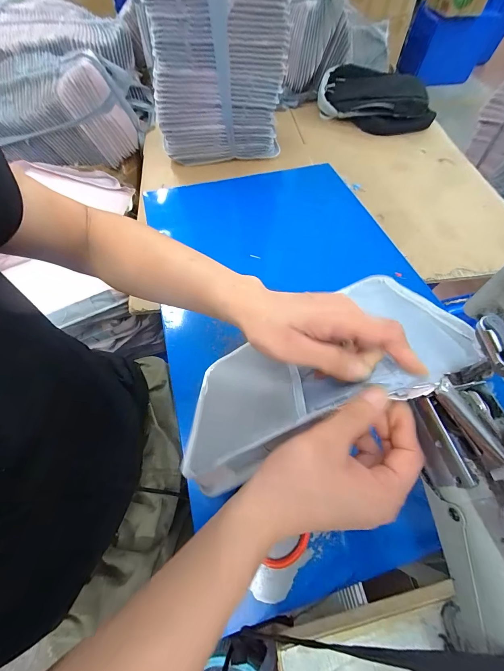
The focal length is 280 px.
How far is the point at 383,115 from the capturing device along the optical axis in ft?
3.05

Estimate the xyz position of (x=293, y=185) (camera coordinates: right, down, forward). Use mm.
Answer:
(119, -427, 793)

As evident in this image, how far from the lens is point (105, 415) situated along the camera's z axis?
28.9 cm

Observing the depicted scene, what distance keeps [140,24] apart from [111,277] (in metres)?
1.22

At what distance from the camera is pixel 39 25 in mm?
894

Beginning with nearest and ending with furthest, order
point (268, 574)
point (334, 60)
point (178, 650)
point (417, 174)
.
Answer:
1. point (178, 650)
2. point (268, 574)
3. point (417, 174)
4. point (334, 60)

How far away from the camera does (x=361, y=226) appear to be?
72.9cm

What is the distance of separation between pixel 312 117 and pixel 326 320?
109.5cm

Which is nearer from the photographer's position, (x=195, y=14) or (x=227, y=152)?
(x=195, y=14)

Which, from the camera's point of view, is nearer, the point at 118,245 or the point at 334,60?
the point at 118,245

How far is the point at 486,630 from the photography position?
186mm

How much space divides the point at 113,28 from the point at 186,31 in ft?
1.88

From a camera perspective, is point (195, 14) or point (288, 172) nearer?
point (195, 14)

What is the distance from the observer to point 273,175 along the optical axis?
0.79 meters

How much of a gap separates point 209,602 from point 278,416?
14.2 cm

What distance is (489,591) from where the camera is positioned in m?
0.19

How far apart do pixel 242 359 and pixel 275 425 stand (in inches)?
7.21

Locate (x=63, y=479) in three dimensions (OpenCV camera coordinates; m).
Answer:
(-0.171, 0.131, 0.252)

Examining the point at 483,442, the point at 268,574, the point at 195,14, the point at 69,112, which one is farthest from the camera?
the point at 69,112

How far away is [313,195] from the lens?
0.78 meters

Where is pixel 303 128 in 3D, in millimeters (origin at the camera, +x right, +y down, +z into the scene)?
(178, -724, 974)

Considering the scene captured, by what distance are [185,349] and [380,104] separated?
1.05 meters

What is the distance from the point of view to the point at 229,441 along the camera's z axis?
0.28 meters
